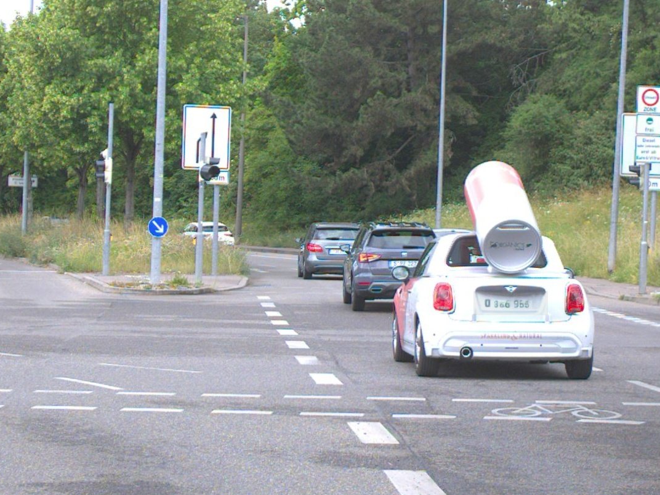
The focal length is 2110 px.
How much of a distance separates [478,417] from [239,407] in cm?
195

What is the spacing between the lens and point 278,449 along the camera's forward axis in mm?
13603

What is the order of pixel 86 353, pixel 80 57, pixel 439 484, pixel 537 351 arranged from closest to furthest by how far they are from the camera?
pixel 439 484
pixel 537 351
pixel 86 353
pixel 80 57

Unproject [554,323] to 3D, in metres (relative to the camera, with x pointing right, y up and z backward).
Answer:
(2.09, -0.71, -19.78)

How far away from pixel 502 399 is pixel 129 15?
45.4m

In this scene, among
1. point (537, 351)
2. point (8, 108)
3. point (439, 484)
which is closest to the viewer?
point (439, 484)

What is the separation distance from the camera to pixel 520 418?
16290 millimetres

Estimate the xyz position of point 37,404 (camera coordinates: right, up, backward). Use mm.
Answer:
(-2319, -1236, -16643)

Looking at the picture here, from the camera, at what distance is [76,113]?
198ft

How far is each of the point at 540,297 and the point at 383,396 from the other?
2331mm

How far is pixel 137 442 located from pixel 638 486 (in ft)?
11.4

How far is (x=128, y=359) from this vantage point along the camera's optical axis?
2267 cm

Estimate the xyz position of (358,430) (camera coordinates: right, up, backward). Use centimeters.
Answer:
(20, -129, -1502)

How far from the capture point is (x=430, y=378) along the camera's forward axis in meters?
20.5

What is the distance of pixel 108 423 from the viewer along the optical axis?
1506cm

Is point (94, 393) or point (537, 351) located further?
point (537, 351)

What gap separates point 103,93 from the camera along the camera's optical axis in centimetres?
6077

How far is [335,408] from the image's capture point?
55.4 feet

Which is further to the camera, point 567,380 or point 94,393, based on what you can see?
point 567,380

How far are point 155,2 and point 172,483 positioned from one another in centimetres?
5103

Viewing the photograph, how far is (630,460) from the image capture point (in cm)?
1339

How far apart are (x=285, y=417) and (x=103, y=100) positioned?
149ft

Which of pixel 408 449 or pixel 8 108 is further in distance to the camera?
pixel 8 108
